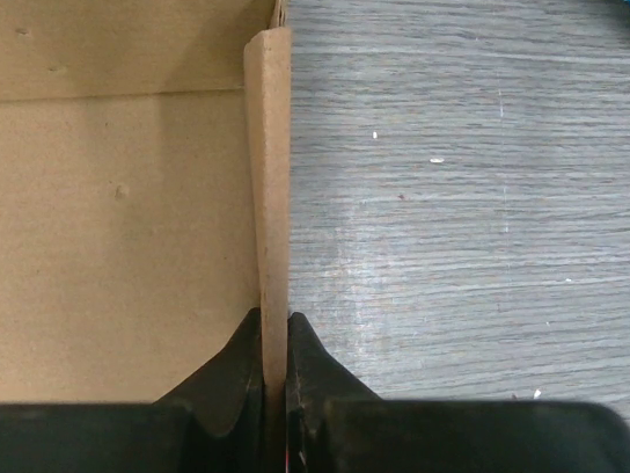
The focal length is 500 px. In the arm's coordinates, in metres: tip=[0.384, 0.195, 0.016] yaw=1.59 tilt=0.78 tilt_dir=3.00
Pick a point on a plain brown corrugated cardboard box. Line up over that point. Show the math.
Plain brown corrugated cardboard box: at (43, 122)
Going straight down, the gripper lands at: (272, 319)
Gap right in the picture ≈ -0.062 m
Gap up in the picture ≈ 0.057 m
Picture right, in the arm's axes = (cos(yaw), sin(yaw)) = (cos(1.59), sin(1.59)) = (-0.019, 1.000)
Picture up, in the arm's axes = (-sin(yaw), cos(yaw)) = (-1.000, -0.019)
Move = gap right · picture right + gap up · picture up = -0.062 · (-0.019, 1.000) + 0.057 · (-1.000, -0.019) = (-0.056, -0.063) m
Target = tip + move = (0.384, 0.195) + (-0.056, -0.063) = (0.328, 0.132) m
Length of the move = √((-0.056)² + (-0.063)²) = 0.084 m
Lined up before moving (within 0.02 m)? 0.084 ≥ 0.02, so no
